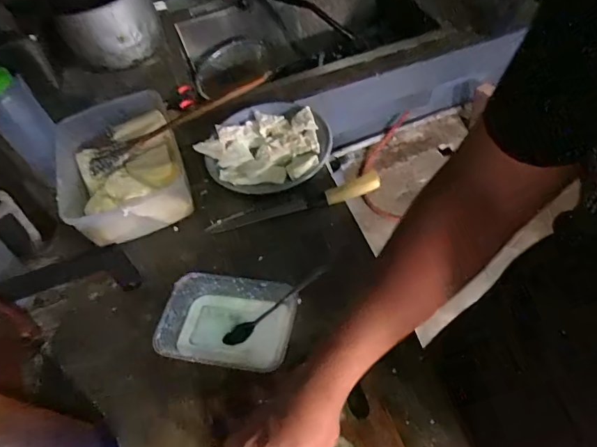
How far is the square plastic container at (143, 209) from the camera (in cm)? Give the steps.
Opposite edges: (94, 106), (137, 239)
Real size across the view ≈ 23.8 cm
Size in the image = √((137 − 94)² + (239 − 106)²) = 140 px
Focal length ≈ 440 px
Depth = focal length × real size / size in the image = 440 × 23.8 / 140 = 74.8 cm
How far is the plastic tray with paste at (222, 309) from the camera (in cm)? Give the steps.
Opposite edges: (163, 310), (292, 330)
Real size across the view ≈ 17.0 cm
Size in the image = √((292 − 163)² + (330 − 310)²) = 131 px
Depth = focal length × real size / size in the image = 440 × 17.0 / 131 = 57.1 cm
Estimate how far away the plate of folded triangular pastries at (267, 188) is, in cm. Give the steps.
Opposite edges: (204, 158), (330, 157)
Real size across the view ≈ 22.3 cm
Size in the image = √((330 − 204)² + (158 − 157)²) = 126 px
Depth = focal length × real size / size in the image = 440 × 22.3 / 126 = 77.9 cm
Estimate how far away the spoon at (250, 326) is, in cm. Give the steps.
Opposite edges: (226, 345), (321, 265)
Real size across the view ≈ 16.2 cm
Size in the image = √((321 − 226)² + (345 − 265)²) = 124 px
Depth = focal length × real size / size in the image = 440 × 16.2 / 124 = 57.5 cm
